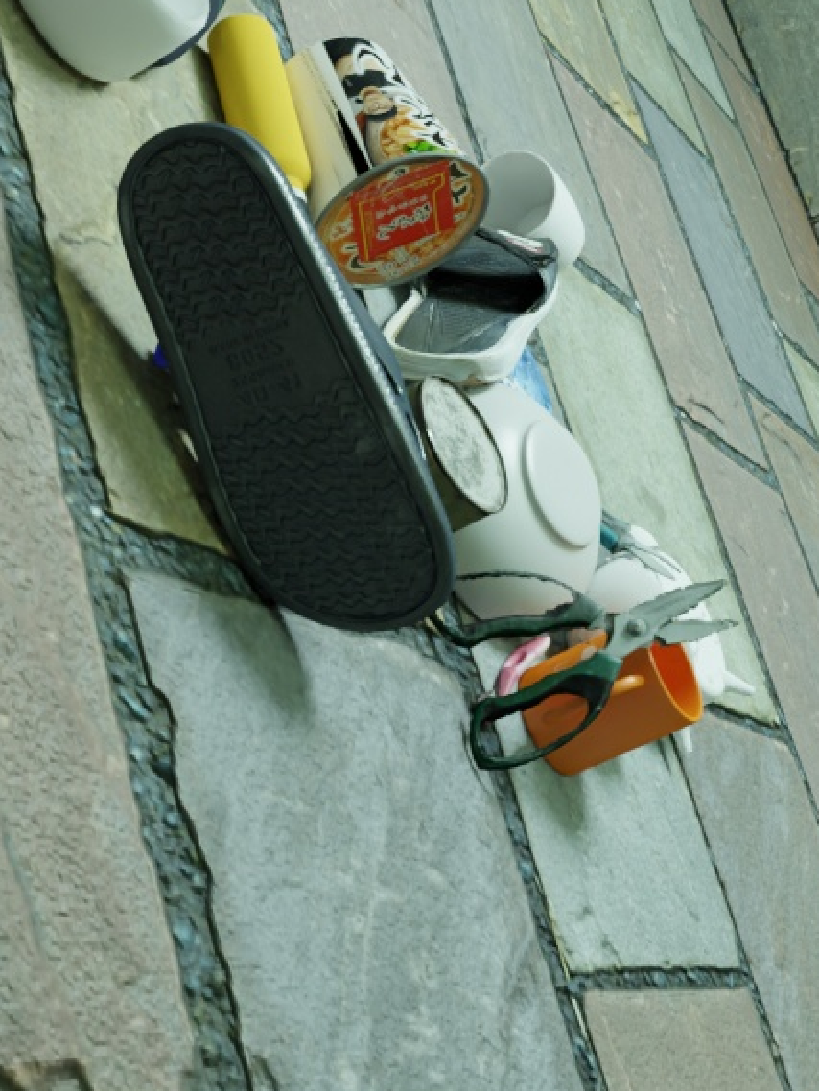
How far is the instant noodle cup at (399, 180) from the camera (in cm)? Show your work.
Opposite edges: (288, 64), (445, 258)
True size ≈ 16.2 cm
Size in pixels = √((445 − 288)² + (258 − 64)²) = 250 px
Focal length ≈ 1760 px
Depth = focal length × true size ÷ size in pixels = 1760 × 16.2 ÷ 250 = 114.0 cm
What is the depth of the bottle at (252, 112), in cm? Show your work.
Opposite edges: (249, 14), (298, 190)
True size ≈ 11.3 cm
Size in pixels = √((298 − 249)² + (190 − 14)²) = 183 px
Depth = focal length × true size ÷ size in pixels = 1760 × 11.3 ÷ 183 = 108.7 cm
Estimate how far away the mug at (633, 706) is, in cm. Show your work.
Opposite edges: (525, 732), (691, 662)
True size ≈ 11.6 cm
Size in pixels = √((691 − 525)² + (732 − 662)²) = 180 px
Depth = focal length × true size ÷ size in pixels = 1760 × 11.6 ÷ 180 = 113.4 cm
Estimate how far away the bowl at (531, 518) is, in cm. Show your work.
Opposite edges: (509, 381), (500, 617)
True size ≈ 15.6 cm
Size in pixels = √((509 − 500)² + (617 − 381)²) = 236 px
Depth = focal length × true size ÷ size in pixels = 1760 × 15.6 ÷ 236 = 116.3 cm
